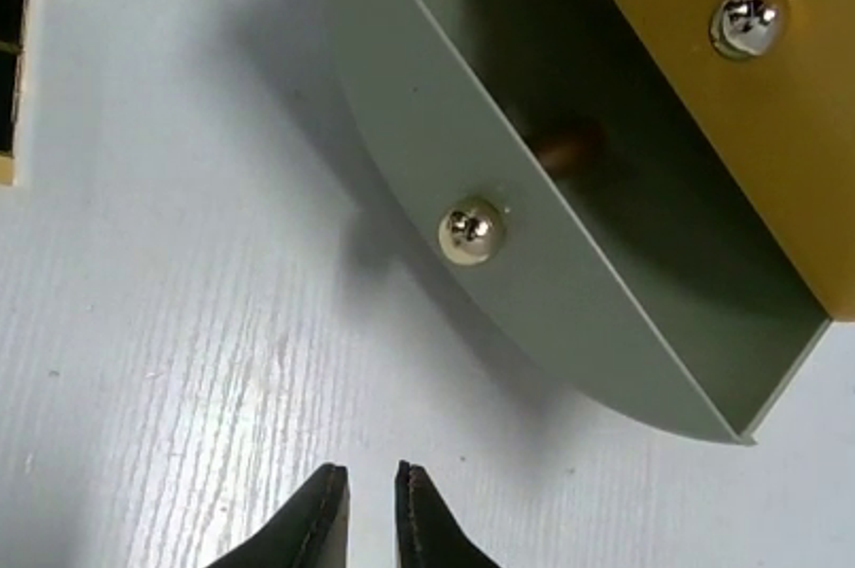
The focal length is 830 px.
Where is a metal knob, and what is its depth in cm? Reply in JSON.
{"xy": [474, 223], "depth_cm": 27.2}
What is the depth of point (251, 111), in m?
0.315
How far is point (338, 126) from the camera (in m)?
0.331
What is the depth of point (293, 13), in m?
0.331
